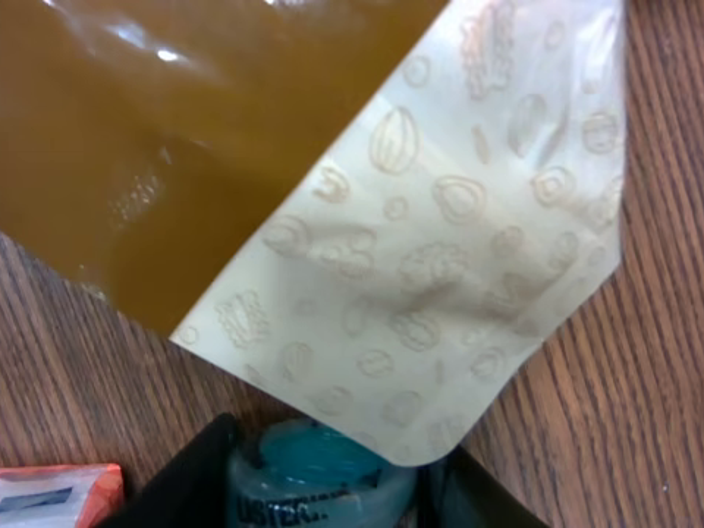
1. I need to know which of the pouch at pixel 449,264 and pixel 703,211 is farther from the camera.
Pixel 703,211.
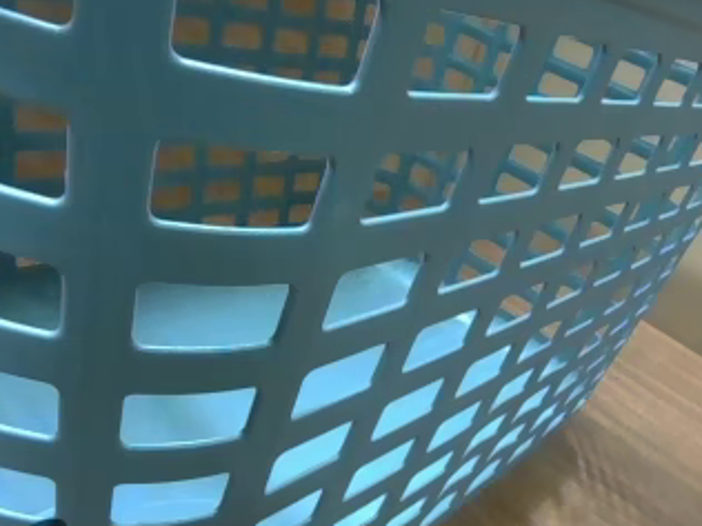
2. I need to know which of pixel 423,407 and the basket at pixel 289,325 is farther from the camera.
Pixel 423,407.
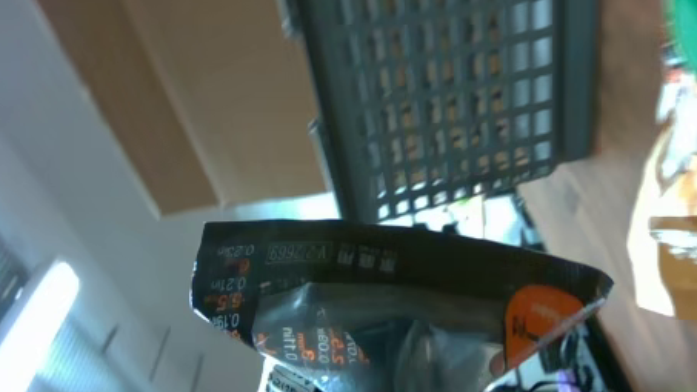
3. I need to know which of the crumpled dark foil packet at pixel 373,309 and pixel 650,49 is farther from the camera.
Pixel 650,49.
